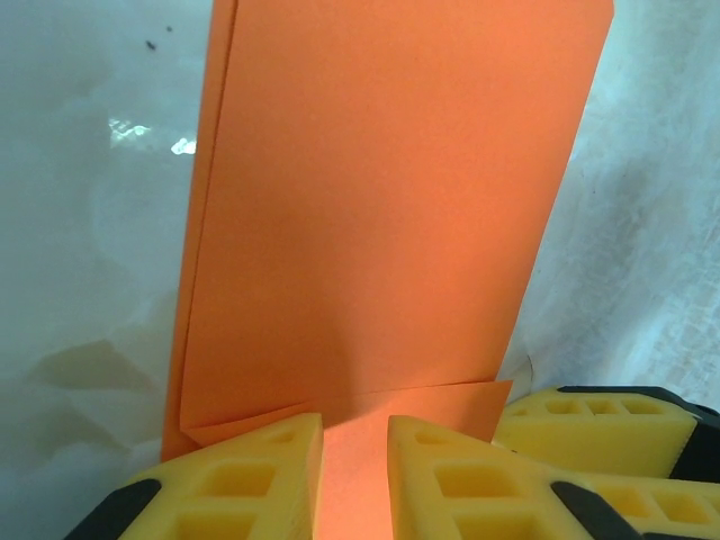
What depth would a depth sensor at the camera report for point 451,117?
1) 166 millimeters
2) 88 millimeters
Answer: 2
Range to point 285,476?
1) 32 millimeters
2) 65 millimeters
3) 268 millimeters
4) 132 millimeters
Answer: 2
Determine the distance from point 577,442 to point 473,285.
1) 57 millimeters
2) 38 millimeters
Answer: 1
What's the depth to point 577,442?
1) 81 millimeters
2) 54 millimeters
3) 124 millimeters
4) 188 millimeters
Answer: 3
